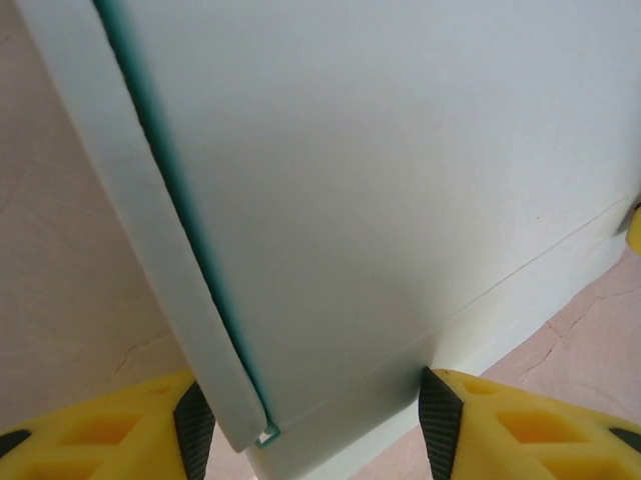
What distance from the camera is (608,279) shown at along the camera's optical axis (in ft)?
0.701

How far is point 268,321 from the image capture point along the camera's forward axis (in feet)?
0.198

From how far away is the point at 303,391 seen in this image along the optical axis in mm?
69

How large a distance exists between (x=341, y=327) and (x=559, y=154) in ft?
0.212

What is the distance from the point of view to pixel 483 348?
0.103 meters

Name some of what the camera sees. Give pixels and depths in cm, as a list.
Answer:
- paper box [381, 180]: 6.4 cm

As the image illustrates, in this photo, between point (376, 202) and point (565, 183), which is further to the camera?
point (565, 183)

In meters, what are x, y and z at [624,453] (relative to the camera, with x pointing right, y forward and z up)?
(0.044, 0.056, -0.031)

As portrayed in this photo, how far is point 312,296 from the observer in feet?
0.206

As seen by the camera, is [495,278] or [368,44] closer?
[368,44]

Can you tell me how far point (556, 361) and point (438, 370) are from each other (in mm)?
154

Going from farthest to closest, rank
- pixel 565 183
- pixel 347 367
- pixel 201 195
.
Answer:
pixel 565 183 → pixel 347 367 → pixel 201 195

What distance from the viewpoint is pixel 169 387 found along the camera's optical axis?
0.078 meters

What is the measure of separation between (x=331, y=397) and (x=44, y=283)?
0.062 m

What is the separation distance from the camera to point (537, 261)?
0.321ft

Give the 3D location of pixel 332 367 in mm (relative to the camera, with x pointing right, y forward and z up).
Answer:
(3, 71, -23)

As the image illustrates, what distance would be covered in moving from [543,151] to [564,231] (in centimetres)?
2.7

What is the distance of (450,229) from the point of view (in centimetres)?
7.5
